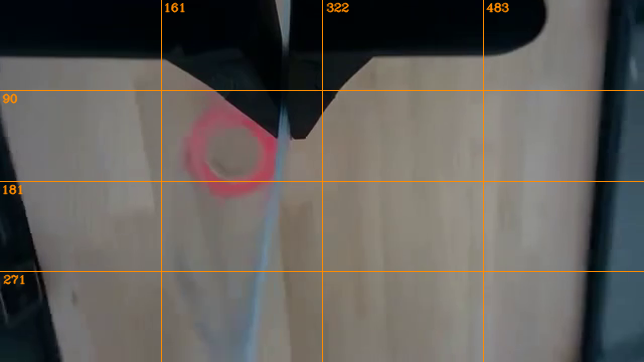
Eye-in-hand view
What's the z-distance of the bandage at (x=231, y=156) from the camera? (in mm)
366 millimeters

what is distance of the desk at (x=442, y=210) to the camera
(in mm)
445 millimeters

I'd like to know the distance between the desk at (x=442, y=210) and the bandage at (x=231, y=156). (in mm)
286 millimeters

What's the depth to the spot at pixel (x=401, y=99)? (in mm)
400 millimeters

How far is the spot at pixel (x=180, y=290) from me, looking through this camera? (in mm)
380 millimeters

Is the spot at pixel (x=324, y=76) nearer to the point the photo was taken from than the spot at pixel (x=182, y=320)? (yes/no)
Yes

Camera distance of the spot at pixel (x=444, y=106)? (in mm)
415 millimeters

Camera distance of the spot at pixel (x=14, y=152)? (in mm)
316 millimeters

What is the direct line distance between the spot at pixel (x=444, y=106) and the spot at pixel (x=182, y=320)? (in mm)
417 millimeters

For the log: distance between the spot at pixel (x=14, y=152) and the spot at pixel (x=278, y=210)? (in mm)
268 millimeters

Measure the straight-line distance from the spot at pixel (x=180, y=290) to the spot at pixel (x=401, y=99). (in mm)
350 millimeters

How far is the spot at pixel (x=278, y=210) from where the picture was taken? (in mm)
391 millimeters

